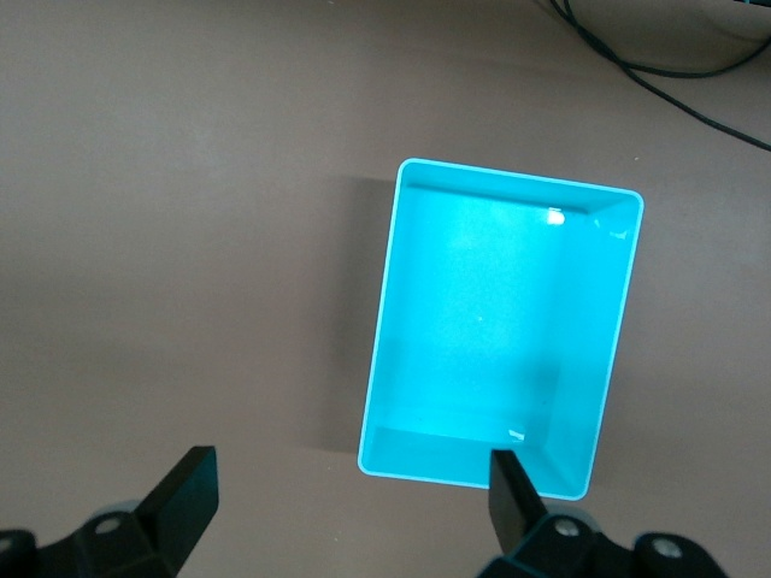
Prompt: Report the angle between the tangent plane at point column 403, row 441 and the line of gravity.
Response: About 5°.

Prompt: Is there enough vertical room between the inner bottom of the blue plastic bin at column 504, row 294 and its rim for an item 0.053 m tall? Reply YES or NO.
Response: YES.

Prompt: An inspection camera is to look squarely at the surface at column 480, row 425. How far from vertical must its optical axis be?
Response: About 4°.

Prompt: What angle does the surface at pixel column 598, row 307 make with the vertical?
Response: About 4°.

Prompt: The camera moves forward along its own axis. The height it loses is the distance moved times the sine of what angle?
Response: About 85°.

